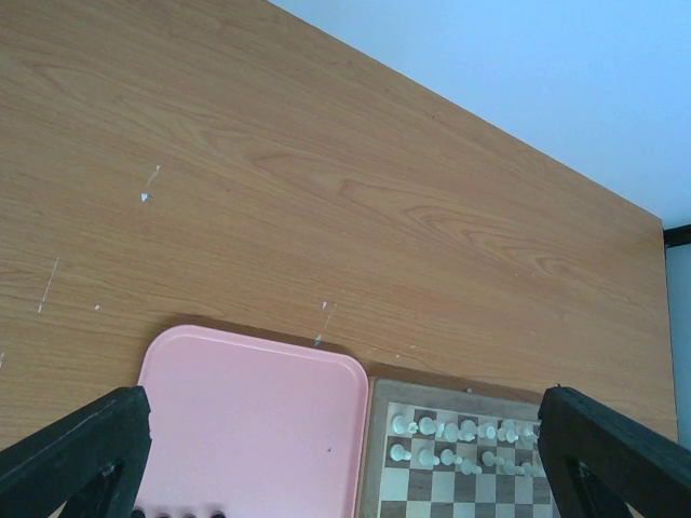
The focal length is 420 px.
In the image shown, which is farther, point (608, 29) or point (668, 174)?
point (668, 174)

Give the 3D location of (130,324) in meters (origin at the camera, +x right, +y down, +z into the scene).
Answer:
(-0.182, 0.054, 0.361)

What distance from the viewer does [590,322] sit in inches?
25.82

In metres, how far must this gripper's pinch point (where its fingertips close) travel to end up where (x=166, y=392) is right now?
0.317

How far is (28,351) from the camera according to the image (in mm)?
325

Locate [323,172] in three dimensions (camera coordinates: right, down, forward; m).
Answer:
(-0.021, -0.102, 0.483)

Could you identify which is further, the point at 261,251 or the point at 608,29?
the point at 608,29

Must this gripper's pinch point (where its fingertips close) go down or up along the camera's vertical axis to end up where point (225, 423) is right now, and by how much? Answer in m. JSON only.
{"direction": "down", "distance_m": 0.112}

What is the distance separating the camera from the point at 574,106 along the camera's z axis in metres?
0.582

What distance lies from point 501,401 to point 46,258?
0.495 m

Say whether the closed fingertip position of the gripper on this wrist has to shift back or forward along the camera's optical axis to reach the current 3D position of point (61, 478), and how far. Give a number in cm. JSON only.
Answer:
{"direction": "back", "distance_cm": 2.9}

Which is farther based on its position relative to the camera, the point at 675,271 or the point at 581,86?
the point at 675,271

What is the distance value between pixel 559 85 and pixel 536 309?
305 mm

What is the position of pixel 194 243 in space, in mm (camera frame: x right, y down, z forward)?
(-139, -17, 400)

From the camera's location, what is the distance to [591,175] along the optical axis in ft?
2.391

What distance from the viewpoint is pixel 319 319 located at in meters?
0.444

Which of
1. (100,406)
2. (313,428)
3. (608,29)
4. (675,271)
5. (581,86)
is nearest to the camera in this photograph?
(100,406)

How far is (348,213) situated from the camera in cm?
48.8

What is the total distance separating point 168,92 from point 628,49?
515 mm

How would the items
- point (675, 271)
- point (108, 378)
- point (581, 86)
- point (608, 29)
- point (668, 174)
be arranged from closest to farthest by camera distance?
point (108, 378) < point (608, 29) < point (581, 86) < point (668, 174) < point (675, 271)

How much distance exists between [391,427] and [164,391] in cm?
22.3

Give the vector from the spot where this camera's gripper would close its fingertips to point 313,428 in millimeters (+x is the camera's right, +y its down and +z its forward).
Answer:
(-28, 131, 320)

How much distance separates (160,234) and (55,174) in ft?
0.318

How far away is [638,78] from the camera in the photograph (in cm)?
52.1

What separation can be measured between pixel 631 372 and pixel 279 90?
0.691m

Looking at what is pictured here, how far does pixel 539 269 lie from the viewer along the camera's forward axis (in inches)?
24.57

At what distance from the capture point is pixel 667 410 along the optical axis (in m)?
0.707
